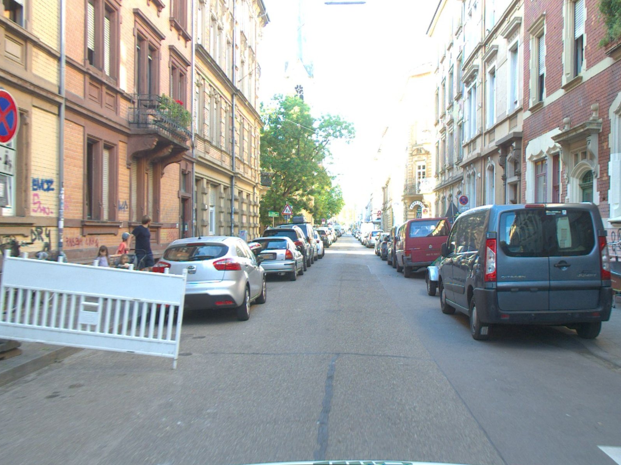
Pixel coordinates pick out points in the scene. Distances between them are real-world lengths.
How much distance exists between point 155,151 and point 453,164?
792 inches

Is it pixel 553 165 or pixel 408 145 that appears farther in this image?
pixel 408 145

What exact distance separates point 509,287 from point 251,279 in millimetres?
4832

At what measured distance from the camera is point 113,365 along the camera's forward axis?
7.51 meters

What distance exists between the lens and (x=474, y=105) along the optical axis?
94.1 ft

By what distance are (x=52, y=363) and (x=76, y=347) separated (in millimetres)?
750

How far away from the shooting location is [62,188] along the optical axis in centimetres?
1333

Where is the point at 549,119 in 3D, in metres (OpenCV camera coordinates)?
(6.90, -3.13, 17.92)

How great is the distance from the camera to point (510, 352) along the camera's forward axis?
27.1ft

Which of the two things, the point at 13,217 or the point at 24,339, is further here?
the point at 13,217

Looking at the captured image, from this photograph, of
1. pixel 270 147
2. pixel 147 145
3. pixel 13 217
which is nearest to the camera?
pixel 13 217

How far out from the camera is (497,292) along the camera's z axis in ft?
27.9

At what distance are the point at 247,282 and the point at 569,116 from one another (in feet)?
32.9

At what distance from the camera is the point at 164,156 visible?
62.6 feet

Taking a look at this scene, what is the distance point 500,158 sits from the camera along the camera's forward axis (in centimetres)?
2311

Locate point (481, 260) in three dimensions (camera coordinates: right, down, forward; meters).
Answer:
(2.41, 0.38, 8.80)

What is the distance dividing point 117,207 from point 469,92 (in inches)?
752

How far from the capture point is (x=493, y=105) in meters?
26.0

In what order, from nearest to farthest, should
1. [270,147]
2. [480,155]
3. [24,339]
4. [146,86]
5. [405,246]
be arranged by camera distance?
[24,339] → [146,86] → [405,246] → [480,155] → [270,147]

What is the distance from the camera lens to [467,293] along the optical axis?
9711mm

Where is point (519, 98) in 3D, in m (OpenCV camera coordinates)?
(7.19, -4.42, 21.40)

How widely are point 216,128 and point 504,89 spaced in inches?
535

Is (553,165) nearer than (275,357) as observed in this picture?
No
